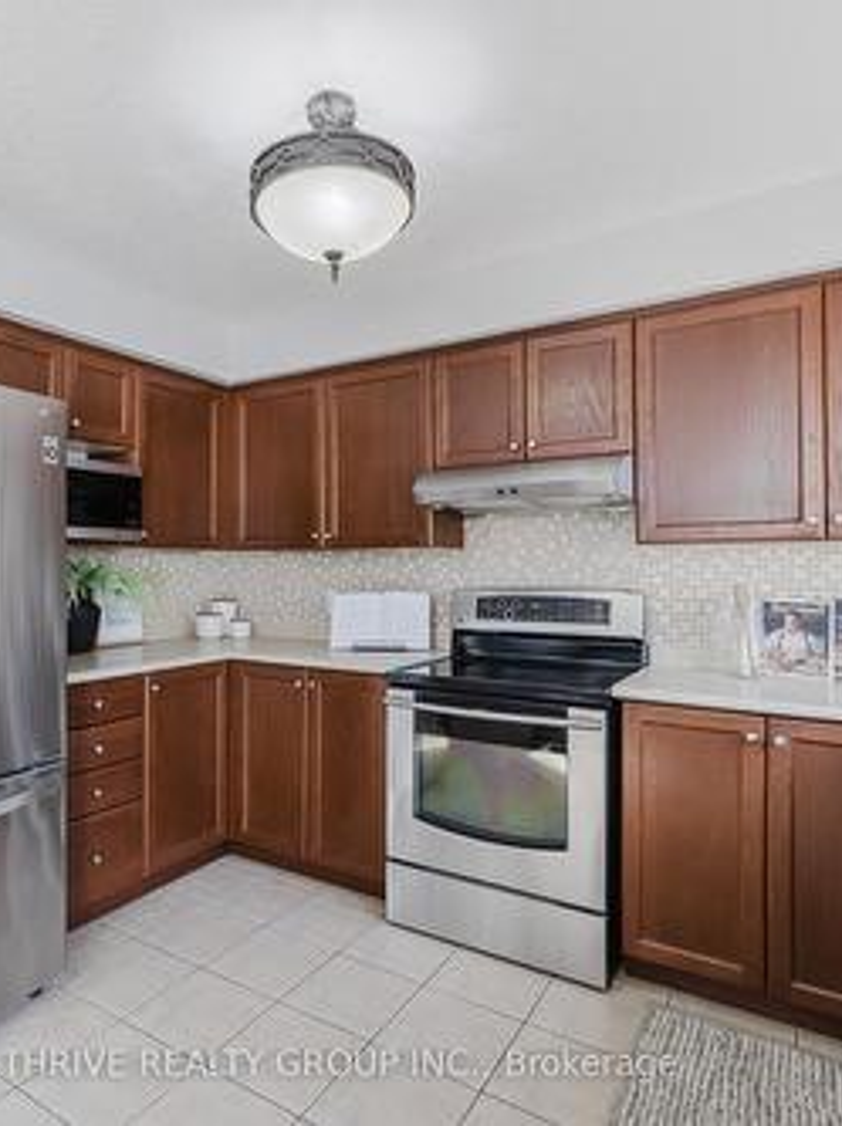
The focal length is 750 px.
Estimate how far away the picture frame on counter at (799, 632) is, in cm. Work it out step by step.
Endpoints: (793, 599), (793, 672)
Actual size ~ 24.3 cm
Size in the image = 672 - 599 = 73 px
Distance from the camera = focal length * actual size / size in the image = 750 * 24.3 / 73 = 249.7 cm
